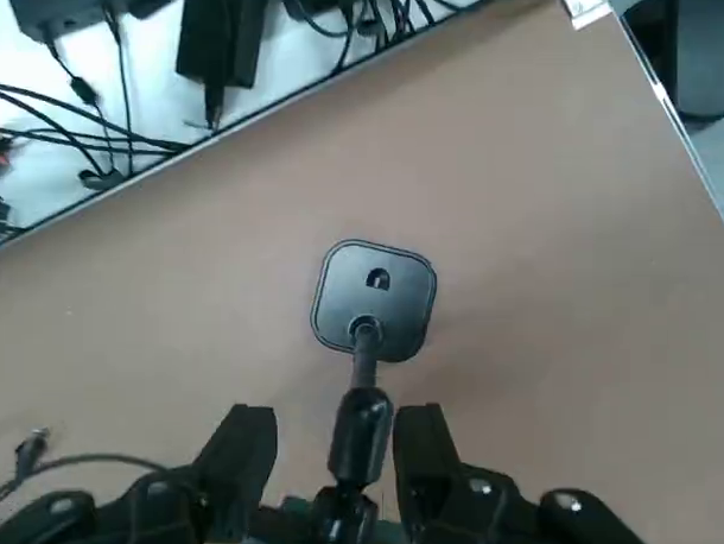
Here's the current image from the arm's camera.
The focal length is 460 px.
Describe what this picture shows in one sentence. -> Two black gripper jaws point over a plain tan surface, with a dark rounded square plate on a stem between them and black cables and boxes on a white area at the top left.
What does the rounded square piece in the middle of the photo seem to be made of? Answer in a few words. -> Dark, smooth plastic
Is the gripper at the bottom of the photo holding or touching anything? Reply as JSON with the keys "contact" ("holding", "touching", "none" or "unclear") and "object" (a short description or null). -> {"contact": "unclear", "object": "black stem with a rounded square plate at its end"}
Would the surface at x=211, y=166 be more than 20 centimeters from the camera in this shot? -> yes
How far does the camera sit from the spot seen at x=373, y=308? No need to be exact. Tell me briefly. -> Approximately 49 centimeters.
